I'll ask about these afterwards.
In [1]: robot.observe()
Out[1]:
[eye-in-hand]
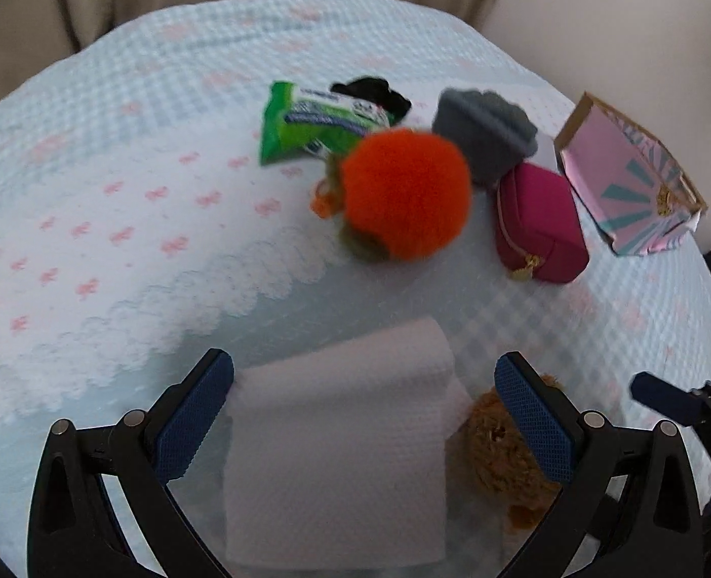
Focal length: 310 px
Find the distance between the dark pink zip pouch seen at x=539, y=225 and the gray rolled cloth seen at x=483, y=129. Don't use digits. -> Three inches.
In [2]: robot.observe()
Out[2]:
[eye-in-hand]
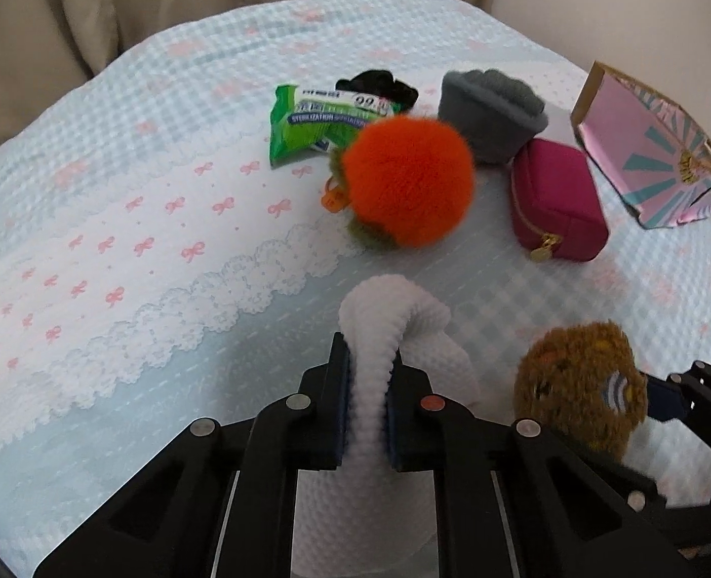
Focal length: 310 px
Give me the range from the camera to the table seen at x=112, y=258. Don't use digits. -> Six inches.
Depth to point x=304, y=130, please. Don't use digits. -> Eight inches.
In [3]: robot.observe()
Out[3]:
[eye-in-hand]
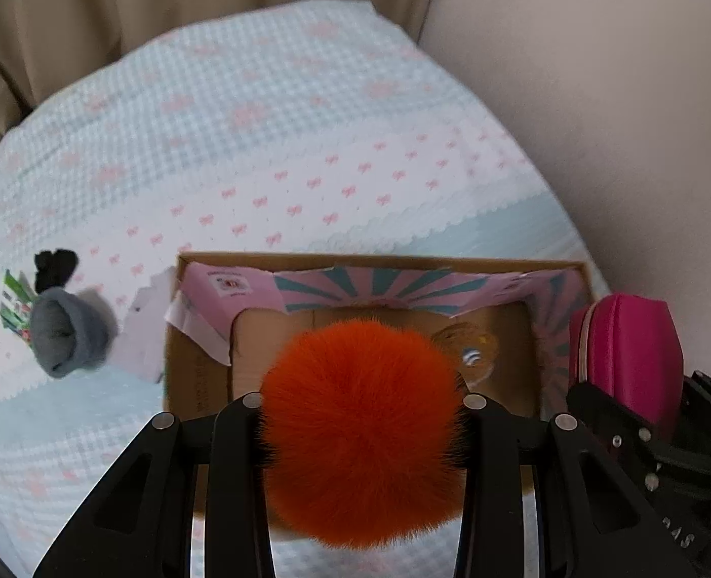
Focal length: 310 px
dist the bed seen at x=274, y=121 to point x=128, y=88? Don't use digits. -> Eleven inches.
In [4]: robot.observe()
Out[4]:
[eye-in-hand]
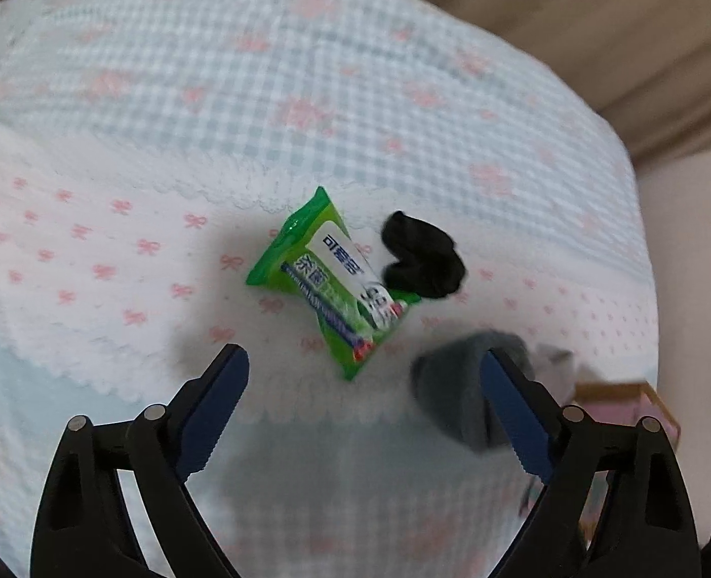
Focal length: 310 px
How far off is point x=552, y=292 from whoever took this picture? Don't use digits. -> Twelve inches.
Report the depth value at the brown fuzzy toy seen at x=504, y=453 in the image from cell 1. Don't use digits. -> Five inches.
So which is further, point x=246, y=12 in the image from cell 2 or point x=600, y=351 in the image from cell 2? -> Point x=246, y=12 in the image from cell 2.
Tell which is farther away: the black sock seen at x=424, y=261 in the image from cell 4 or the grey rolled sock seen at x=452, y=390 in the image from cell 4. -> The black sock.
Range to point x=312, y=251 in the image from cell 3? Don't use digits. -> Twelve inches.
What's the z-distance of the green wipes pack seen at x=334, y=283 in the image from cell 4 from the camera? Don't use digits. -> Seven inches.
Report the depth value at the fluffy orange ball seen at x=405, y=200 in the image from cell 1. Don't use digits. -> Six inches.
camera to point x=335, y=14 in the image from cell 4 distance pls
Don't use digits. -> Ten inches.
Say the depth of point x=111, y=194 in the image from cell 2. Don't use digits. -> Seven inches.
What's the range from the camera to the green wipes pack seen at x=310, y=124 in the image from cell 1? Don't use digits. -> Seven inches.
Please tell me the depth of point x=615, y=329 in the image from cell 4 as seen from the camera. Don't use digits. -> Fourteen inches.
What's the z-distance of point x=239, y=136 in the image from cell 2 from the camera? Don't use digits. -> Nine inches.
